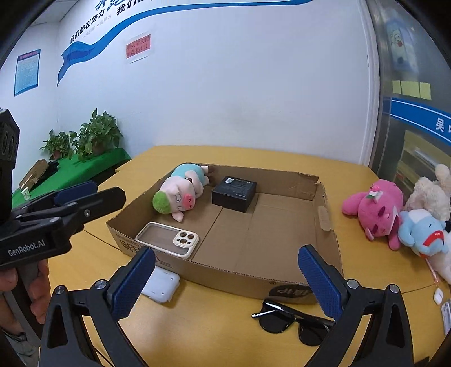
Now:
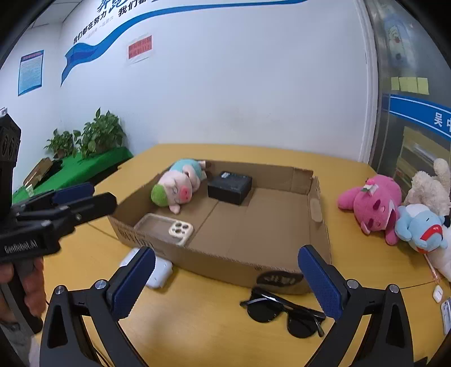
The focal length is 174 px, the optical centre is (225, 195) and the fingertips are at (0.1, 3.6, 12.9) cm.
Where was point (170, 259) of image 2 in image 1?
[177, 271]
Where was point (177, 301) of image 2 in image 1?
[184, 313]
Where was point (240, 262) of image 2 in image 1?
[253, 277]
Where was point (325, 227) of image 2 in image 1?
[334, 237]
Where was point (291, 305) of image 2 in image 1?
[302, 314]
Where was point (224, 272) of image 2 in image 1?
[236, 285]
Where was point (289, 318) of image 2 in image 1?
[301, 327]
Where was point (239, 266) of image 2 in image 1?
[252, 279]
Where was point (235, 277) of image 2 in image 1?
[245, 289]
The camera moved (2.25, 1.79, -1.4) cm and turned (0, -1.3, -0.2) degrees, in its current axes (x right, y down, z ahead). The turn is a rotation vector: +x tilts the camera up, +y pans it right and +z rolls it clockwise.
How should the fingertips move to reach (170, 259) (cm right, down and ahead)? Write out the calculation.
Match in image 1: (177, 271)
Lens distortion: small
Without the rotation = (177, 271) rotated by (0, 1.3, 0.2) degrees = (181, 270)
Shift in x = 181 − 170 = 11 px
Pixels from centre = 181 − 225 = -44 px
Depth = (focal length × move right − pixels from centre × move ahead) ÷ shift = (174 × 2.25 − (-44) × (-1.4)) ÷ 11 = (391.5 − 61.6) ÷ 11 = 329.9 ÷ 11 = 30.0 cm
Right of the camera ≈ -10.3 cm
Down from the camera ≈ 11.9 cm
From the fingertips = (right, down, depth) − fingertips = (-10.3, 11.9, 30.0) − (0.1, 3.6, 12.9) = (-10.4, 8.3, 17.1) cm
Between the fingers? no
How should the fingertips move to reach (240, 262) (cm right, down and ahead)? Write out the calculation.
Match in image 1: (253, 277)
Lens distortion: too large to triangulate
Estimated depth ≈ 22.2 cm
Right of the camera ≈ 2.0 cm
Down from the camera ≈ 9.1 cm
From the fingertips = (right, down, depth) − fingertips = (2.0, 9.1, 22.2) − (0.1, 3.6, 12.9) = (1.9, 5.5, 9.3) cm
Between the fingers? no
